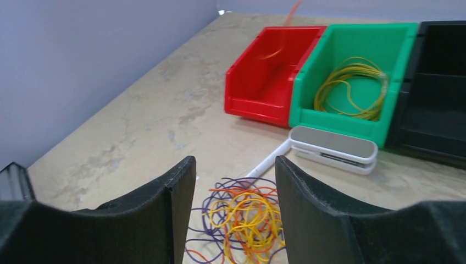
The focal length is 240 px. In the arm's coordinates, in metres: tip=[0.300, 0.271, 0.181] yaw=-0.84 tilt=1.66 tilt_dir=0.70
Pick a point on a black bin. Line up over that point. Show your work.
Black bin: at (439, 98)
Going straight down, the gripper lands at: (286, 249)
Error right in the image ≈ 0.237 m
Error up in the image ≈ 0.167 m
Image right, in the arm's axes = (cos(yaw), sin(yaw)) = (cos(-0.84), sin(-0.84)) = (0.667, -0.745)
Image up, in the arm's axes = (-sin(yaw), cos(yaw)) = (0.745, 0.667)
Move = error right × image right + error up × image up = 0.237 × (0.667, -0.745) + 0.167 × (0.745, 0.667) = (0.282, -0.065) m
New position = tip + move = (0.300, 0.271) + (0.282, -0.065) = (0.582, 0.206) m
Length of the move = √(0.282² + (-0.065)²) = 0.289 m
Lined up before the move (within 0.02 m)? 0.289 ≥ 0.02, so no
